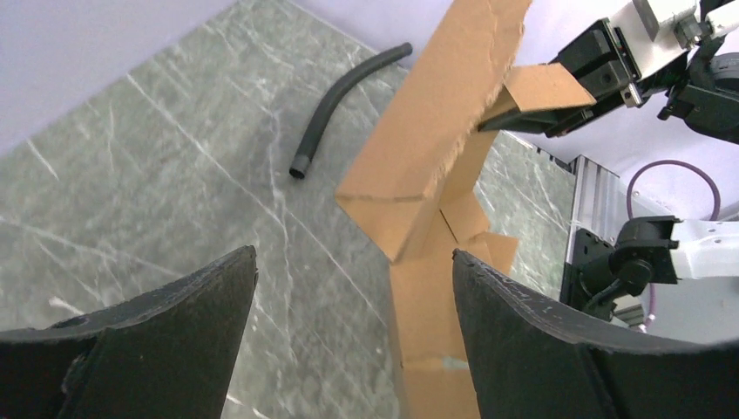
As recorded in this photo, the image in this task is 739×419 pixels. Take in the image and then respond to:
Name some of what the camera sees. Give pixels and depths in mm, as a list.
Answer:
- box (427, 166): 232 mm
- grey ribbed hose (328, 102): 586 mm

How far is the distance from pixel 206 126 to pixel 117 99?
0.117 meters

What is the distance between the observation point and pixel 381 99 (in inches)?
25.84

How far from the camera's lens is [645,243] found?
0.468 meters

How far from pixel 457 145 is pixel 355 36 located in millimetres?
622

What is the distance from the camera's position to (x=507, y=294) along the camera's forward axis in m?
0.097

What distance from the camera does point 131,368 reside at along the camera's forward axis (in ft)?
0.234

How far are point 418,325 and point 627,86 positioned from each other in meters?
0.269

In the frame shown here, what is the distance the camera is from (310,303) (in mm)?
444

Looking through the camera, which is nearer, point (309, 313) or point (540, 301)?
point (540, 301)

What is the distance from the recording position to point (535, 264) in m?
0.581

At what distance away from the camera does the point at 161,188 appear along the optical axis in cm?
45.5

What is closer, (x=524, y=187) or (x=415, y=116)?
(x=415, y=116)

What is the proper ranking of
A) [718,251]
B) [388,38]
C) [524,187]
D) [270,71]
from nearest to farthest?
[718,251]
[270,71]
[524,187]
[388,38]

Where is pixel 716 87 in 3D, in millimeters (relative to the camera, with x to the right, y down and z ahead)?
(309, -110, 331)

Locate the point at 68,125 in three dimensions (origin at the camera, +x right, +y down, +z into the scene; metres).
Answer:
(-0.369, -0.106, 0.457)

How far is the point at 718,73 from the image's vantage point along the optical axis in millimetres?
336

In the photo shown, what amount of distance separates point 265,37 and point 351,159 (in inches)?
10.79
